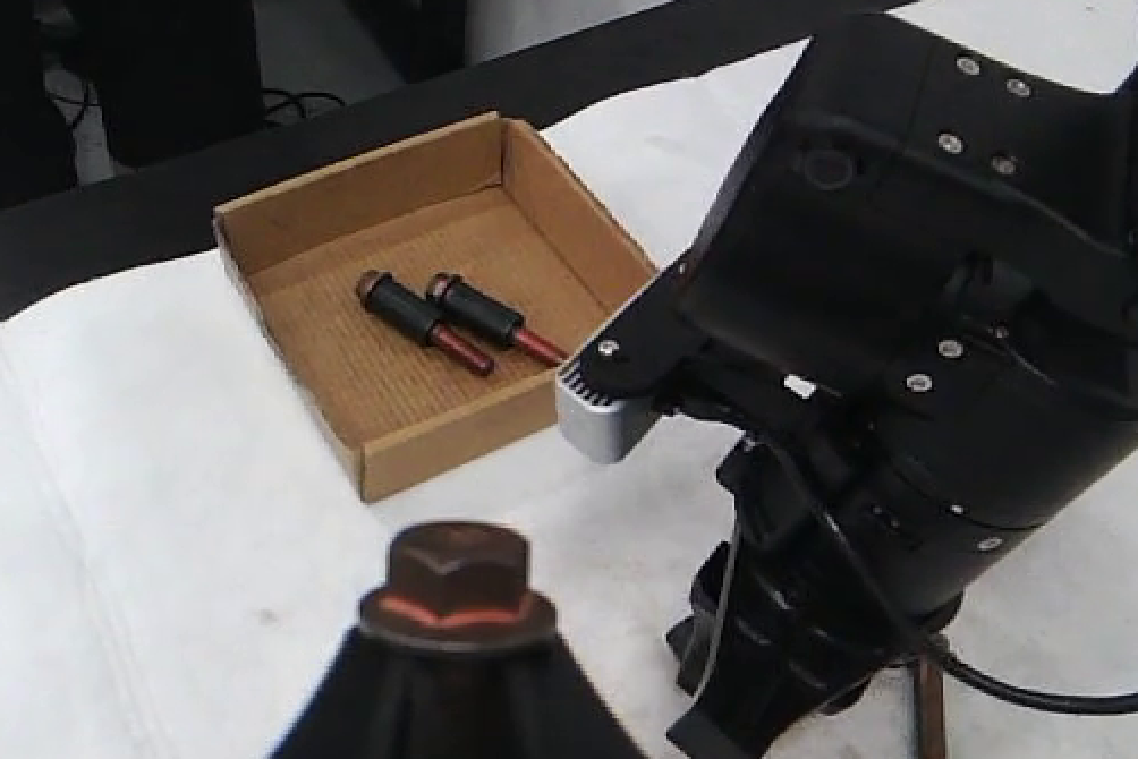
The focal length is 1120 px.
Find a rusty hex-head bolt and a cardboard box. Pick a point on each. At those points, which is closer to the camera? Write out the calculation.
Rusty hex-head bolt: pixel (456, 592), depth ≈ 10.4 cm
Cardboard box: pixel (470, 198), depth ≈ 56.6 cm
Compare the depths: 10.4 < 56.6
Answer: rusty hex-head bolt
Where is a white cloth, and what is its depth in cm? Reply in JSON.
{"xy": [37, 565], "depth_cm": 43.7}
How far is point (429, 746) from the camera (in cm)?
10.1
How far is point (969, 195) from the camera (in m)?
0.218
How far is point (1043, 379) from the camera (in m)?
0.234
